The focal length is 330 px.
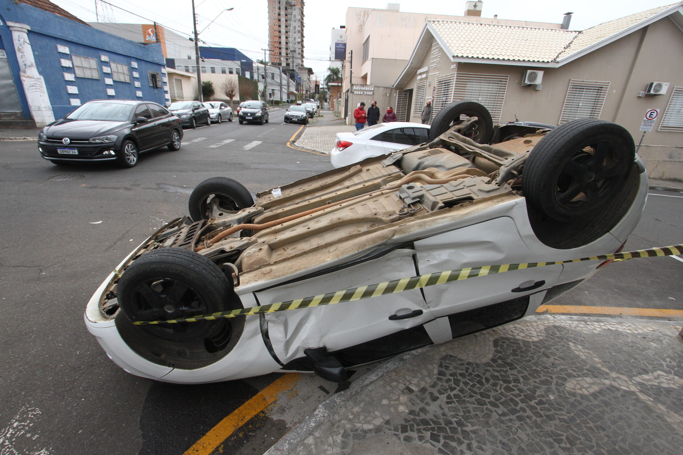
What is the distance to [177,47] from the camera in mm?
63812

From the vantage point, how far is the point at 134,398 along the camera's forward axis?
7.50 feet

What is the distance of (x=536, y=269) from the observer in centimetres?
218

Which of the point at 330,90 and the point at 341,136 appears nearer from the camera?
the point at 341,136

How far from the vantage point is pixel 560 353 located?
105 inches

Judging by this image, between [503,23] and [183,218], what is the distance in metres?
33.9

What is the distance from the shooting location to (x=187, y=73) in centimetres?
3906

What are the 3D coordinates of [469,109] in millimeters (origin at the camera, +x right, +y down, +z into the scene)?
(1539, -1410, 3979)

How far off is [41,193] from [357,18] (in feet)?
105

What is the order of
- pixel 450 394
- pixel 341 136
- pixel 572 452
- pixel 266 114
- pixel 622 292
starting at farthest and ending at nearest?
pixel 266 114, pixel 341 136, pixel 622 292, pixel 450 394, pixel 572 452

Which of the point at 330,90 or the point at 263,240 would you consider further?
the point at 330,90

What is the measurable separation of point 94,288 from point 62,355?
103 centimetres

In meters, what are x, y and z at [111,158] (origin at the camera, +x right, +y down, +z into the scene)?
(-5.49, -1.64, 7.93)

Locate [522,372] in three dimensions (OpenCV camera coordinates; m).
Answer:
(1.35, 1.08, 2.47)

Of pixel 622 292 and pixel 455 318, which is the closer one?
pixel 455 318

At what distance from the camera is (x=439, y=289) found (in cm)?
204

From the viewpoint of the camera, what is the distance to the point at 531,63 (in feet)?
40.1

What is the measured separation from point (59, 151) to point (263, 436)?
8702 mm

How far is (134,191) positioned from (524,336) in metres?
7.24

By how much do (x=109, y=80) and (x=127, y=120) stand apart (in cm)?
1276

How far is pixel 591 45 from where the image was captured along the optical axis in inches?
471

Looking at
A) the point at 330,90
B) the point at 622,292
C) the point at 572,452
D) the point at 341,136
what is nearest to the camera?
the point at 572,452

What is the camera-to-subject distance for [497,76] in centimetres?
1278
